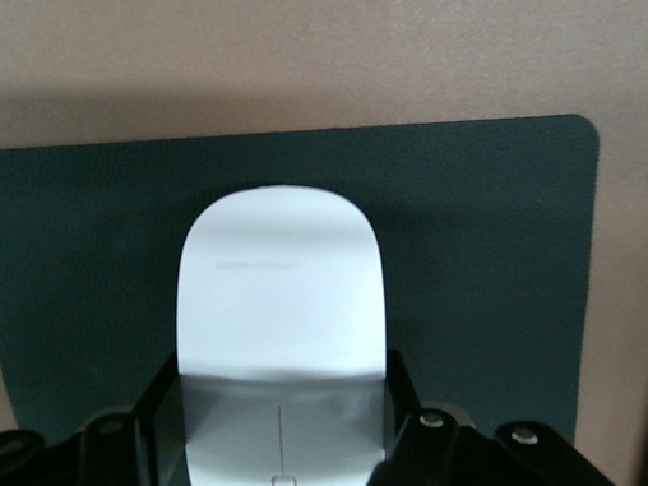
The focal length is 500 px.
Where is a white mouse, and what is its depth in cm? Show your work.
Position in the image: (281, 292)
Edge pixels: (177, 336), (384, 336)
Size in pixels = 384 - 177 = 207 px
True size ≈ 5.7 cm
Depth = focal length · true size / size in pixels = 500 · 5.7 / 207 = 13.8 cm
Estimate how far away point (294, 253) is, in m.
0.137
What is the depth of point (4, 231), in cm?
15.8
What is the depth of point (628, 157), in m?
0.165
